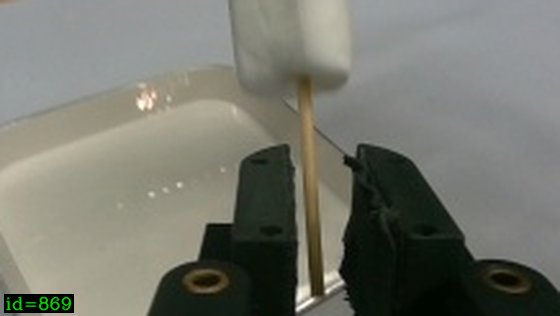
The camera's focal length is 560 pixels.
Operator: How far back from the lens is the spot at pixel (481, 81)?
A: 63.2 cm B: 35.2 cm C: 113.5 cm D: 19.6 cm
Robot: B
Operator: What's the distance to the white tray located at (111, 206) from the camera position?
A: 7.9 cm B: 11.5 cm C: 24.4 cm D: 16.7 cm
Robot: C
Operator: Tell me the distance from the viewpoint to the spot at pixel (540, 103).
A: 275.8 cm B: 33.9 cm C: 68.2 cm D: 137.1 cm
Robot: B
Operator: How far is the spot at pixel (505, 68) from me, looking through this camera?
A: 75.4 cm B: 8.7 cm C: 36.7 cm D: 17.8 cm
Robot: C
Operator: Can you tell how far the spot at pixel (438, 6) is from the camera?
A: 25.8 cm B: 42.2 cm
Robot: B
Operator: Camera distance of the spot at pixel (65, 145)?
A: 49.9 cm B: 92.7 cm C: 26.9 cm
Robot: C
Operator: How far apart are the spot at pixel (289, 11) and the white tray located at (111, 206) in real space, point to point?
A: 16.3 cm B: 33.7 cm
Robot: A
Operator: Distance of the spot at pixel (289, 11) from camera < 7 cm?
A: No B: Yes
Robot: A
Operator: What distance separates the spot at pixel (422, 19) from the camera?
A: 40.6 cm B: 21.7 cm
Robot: A
